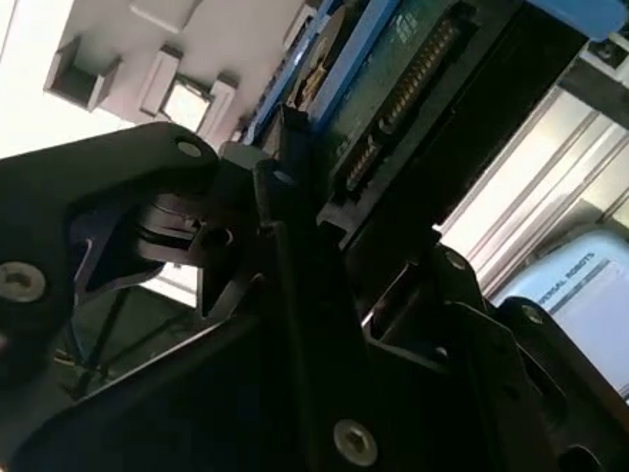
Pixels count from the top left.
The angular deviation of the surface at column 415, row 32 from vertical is 5°.
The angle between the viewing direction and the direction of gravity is 33°.
